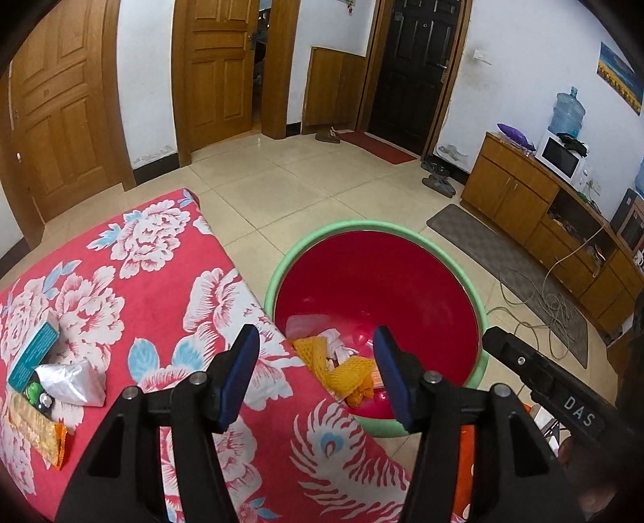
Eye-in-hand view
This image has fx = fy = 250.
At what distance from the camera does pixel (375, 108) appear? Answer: around 2.28 metres
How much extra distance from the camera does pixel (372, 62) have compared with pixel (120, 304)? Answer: around 1.67 metres
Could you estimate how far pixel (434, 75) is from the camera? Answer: around 1.60 metres
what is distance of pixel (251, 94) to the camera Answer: around 1.85 metres
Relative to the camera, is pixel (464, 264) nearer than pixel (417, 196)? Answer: yes
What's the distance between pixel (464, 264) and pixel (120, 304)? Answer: around 1.32 metres
